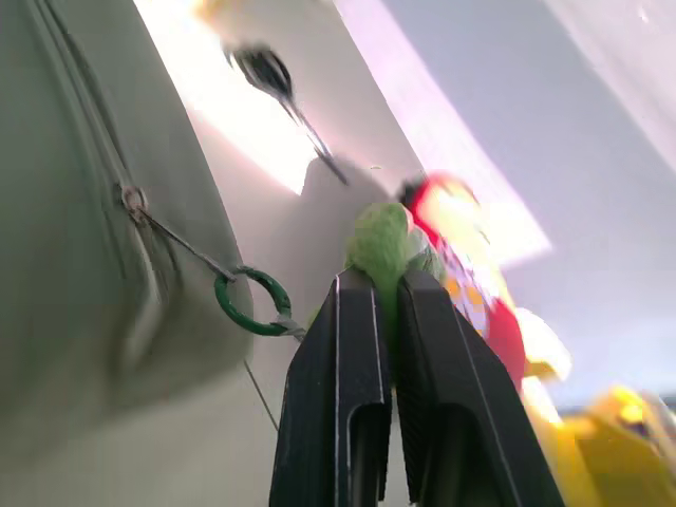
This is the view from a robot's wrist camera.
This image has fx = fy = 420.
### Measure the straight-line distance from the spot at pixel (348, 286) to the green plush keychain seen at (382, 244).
14 millimetres.

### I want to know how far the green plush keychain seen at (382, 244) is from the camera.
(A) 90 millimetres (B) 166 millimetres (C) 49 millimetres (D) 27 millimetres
A

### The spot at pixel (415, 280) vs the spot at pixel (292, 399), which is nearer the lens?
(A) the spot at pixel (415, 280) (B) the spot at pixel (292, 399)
B

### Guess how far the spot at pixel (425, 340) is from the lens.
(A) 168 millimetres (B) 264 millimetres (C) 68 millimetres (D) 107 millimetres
C

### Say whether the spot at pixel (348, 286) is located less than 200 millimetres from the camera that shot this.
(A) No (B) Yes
B

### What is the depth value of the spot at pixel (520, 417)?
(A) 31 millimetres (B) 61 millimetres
B

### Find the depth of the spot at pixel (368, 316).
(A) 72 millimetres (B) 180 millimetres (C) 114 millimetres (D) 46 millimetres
A

